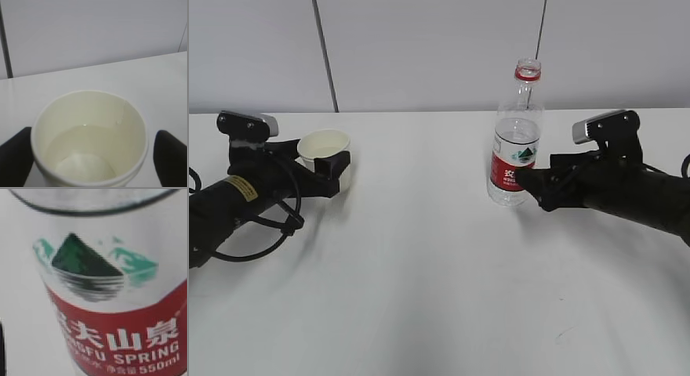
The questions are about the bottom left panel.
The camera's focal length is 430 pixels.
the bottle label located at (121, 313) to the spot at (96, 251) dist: 0.030 m
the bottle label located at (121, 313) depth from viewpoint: 0.140 m
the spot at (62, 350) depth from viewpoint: 0.232 m
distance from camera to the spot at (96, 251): 0.118 m
